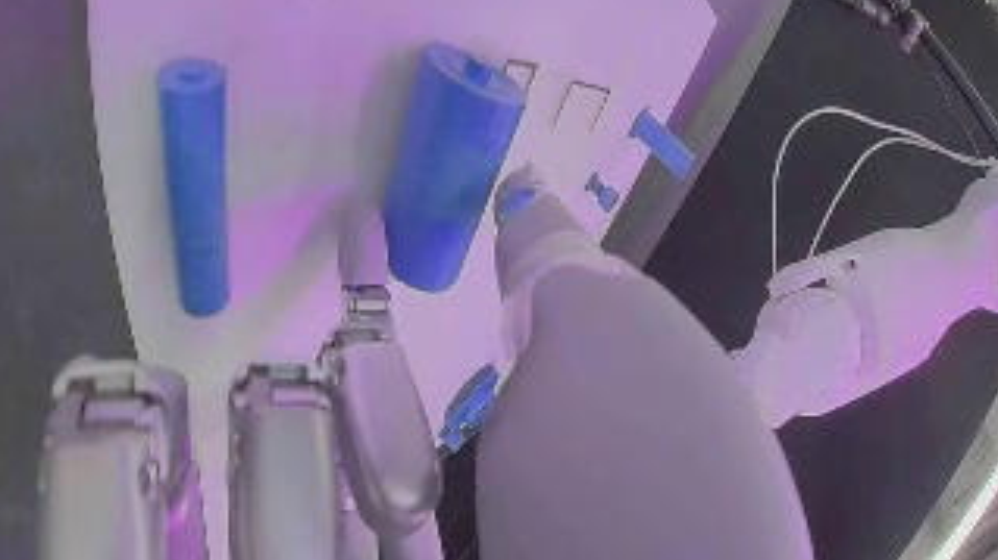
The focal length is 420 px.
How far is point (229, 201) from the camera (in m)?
0.10
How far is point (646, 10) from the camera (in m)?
0.18
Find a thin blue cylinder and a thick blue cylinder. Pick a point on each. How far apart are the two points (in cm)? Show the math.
Thin blue cylinder: pixel (192, 183), depth ≈ 7.5 cm
Thick blue cylinder: pixel (448, 161), depth ≈ 11.4 cm
Gap across the image ≈ 5.4 cm
Depth gap = 11.4 − 7.5 = 3.9 cm
Distance = √(gap across the image² + depth gap²) = √(5.4² + 3.9²) = 6.7 cm
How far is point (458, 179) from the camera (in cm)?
11.7
